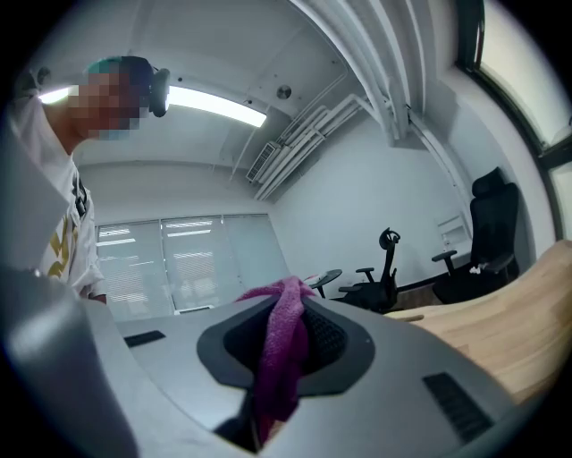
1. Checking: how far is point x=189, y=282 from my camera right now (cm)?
171.1
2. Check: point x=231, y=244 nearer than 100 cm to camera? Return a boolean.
false
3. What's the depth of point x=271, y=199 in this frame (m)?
3.286
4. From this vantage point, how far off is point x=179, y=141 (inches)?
66.5
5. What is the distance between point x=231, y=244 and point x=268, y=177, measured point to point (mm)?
1479
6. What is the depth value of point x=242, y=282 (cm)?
221.0
